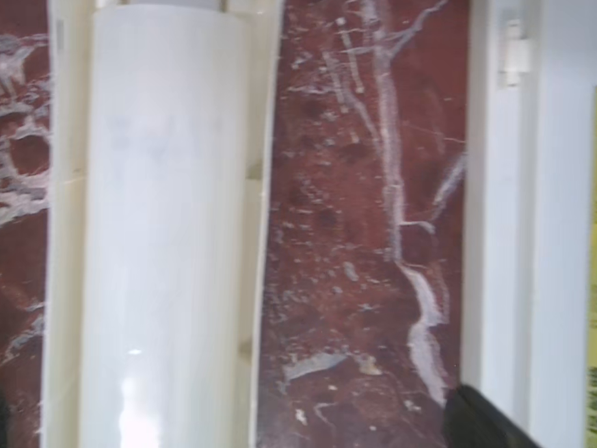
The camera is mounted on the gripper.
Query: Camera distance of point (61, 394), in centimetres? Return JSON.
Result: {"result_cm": 19.4}
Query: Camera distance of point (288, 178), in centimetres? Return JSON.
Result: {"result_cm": 24.0}
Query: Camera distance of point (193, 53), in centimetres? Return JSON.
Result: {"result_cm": 15.8}
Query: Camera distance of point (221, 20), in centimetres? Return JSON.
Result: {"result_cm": 16.2}
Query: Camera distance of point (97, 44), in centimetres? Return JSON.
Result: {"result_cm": 16.1}
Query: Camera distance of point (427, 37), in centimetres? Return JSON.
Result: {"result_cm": 23.4}
